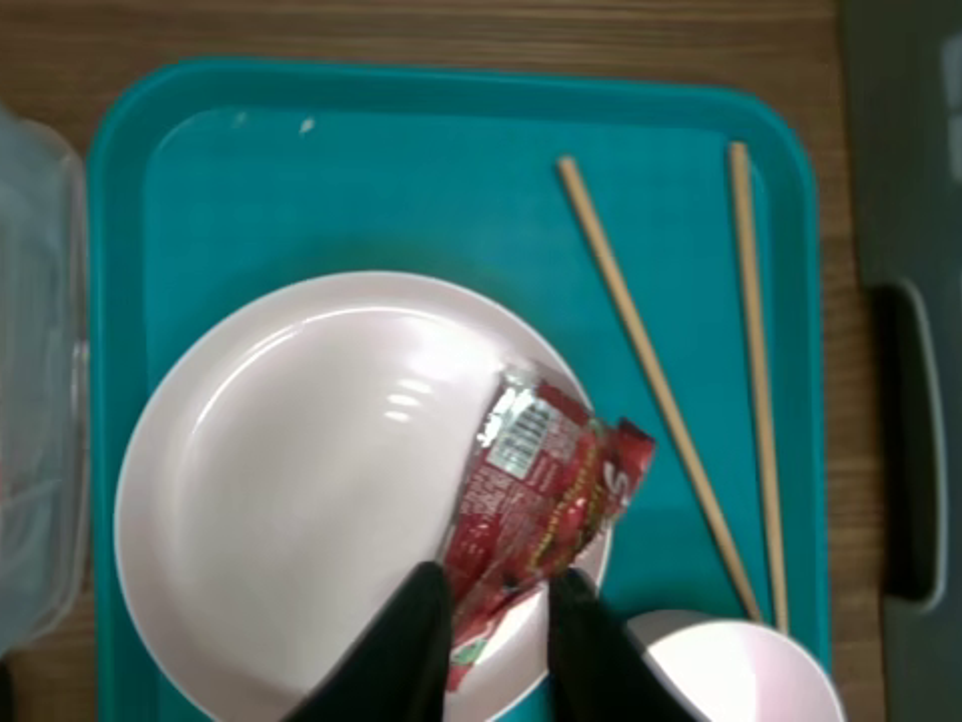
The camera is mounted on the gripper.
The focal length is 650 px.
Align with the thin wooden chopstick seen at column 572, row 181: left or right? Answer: right
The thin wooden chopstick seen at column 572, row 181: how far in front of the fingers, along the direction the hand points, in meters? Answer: 0.215
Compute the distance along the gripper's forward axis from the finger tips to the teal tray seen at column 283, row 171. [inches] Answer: 7.7
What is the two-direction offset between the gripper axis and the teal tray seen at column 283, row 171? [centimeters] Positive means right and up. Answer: [-8.7, 2.7]
